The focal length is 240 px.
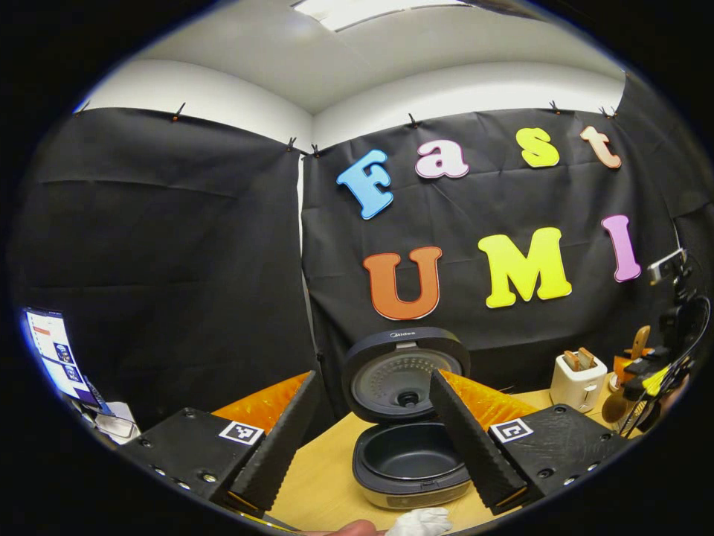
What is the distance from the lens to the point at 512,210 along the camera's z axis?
2.305 feet

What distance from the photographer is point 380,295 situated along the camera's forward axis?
90.5cm

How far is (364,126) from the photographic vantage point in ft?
4.58

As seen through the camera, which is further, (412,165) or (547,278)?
(412,165)

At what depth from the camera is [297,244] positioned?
1037 mm

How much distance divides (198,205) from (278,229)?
1.218ft

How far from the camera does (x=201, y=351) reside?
61.4 centimetres

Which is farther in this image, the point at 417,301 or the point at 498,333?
the point at 417,301

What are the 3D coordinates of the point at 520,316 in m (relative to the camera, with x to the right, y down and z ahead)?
(0.539, 0.183, 0.640)

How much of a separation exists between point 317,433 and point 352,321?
0.63 m

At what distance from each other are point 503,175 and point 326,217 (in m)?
0.79

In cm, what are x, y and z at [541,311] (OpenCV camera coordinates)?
(61.0, 16.7, 60.8)

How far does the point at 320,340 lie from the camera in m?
1.00

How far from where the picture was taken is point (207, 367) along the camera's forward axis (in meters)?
0.61

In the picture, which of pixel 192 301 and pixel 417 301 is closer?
pixel 192 301

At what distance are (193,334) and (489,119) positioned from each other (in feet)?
4.95

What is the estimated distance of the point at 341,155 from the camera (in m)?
1.06

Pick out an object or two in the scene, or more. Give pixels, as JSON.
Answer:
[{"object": "white toaster", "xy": [577, 380]}, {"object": "screen", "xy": [55, 357]}, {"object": "rice cooker", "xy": [412, 457]}]
